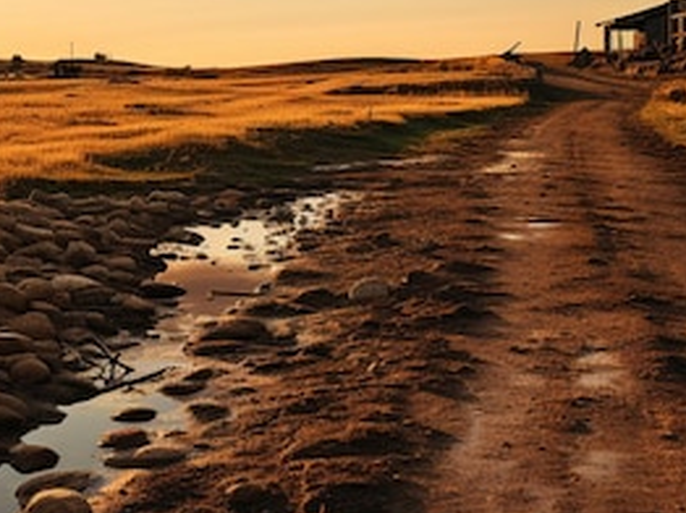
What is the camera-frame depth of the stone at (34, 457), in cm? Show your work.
Edge pixels: (8, 458), (59, 461)
Physical size across the line of sight ≈ 31.3 cm
Apparent size = √((59 − 8)² + (461 − 458)²) = 51 px
Focal length ≈ 1100 px
Distance from the camera = focal length × physical size / apparent size = 1100 × 31.3 / 51 = 675.1 cm
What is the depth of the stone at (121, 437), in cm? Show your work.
Edge pixels: (99, 444), (149, 434)
Physical size across the line of sight ≈ 31.8 cm
Apparent size = √((149 − 99)² + (444 − 434)²) = 51 px
Distance from the camera = focal length × physical size / apparent size = 1100 × 31.8 / 51 = 685.9 cm
